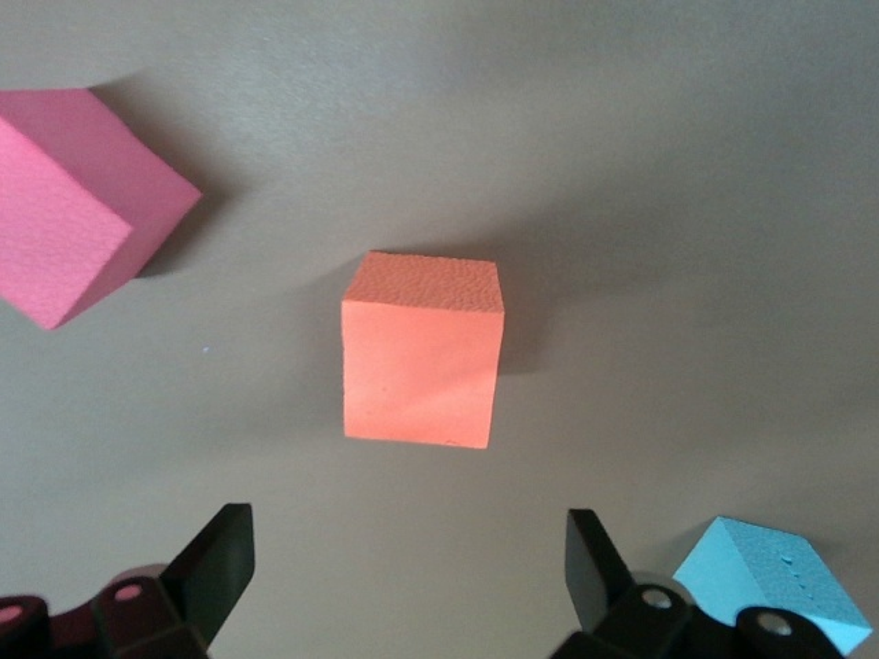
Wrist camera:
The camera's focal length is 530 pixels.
Question: After rotating the image 180 degrees, is the crimson block @ 69,206 on the right or left of the loose orange block @ 420,354?
(A) left (B) right
Answer: B

Question: A vertical line sweeps across the photo from left to right. Which does it reach last, the crimson block @ 69,206 or the loose orange block @ 420,354?
(A) the loose orange block (B) the crimson block
Answer: A

